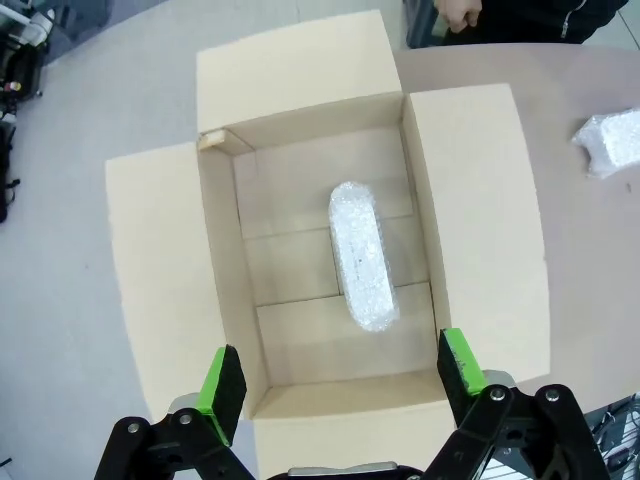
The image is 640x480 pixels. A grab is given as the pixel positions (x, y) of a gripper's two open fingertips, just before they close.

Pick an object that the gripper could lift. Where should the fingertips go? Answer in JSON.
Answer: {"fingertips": [[332, 263], [392, 249]]}

